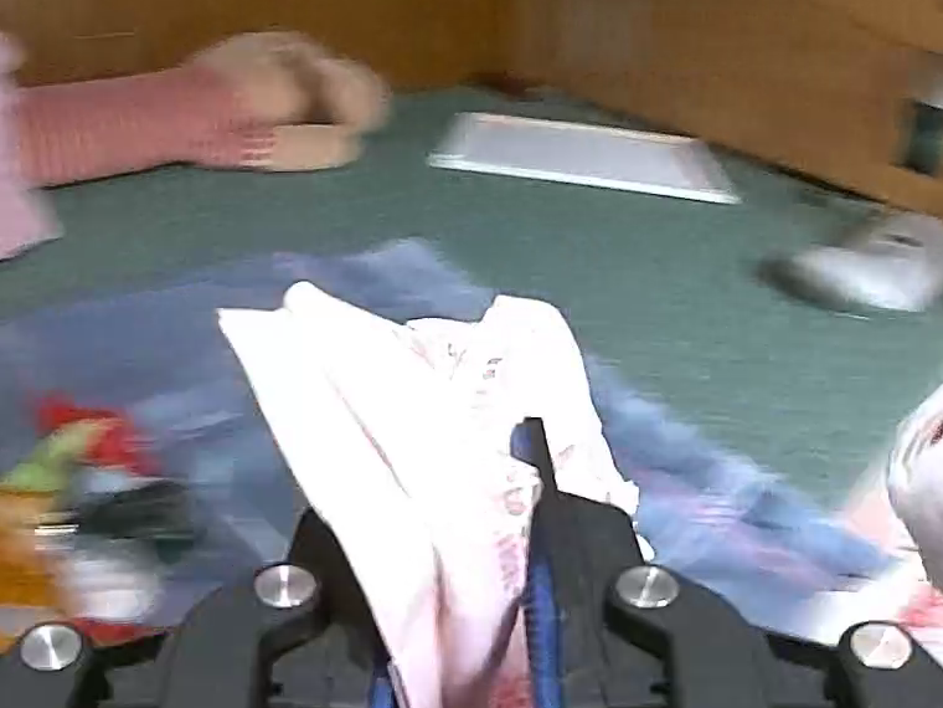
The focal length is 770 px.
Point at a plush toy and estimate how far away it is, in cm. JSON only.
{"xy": [294, 101], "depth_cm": 123.5}
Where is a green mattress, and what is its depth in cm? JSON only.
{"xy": [617, 237], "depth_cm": 103.6}
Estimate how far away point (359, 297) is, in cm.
78.7
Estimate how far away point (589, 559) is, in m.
0.087
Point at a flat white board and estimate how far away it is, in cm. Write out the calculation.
Pixel: (580, 157)
Endpoints: (442, 138), (725, 173)
Apparent span = sqrt((725 - 442)^2 + (173 - 138)^2) = 285 px
Actual span: about 53.8 cm
Depth = focal length * actual span / apparent span = 770 * 53.8 / 285 = 145.4 cm
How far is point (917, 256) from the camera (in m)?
0.924
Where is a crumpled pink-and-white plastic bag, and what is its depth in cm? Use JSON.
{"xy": [418, 436], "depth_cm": 9.7}
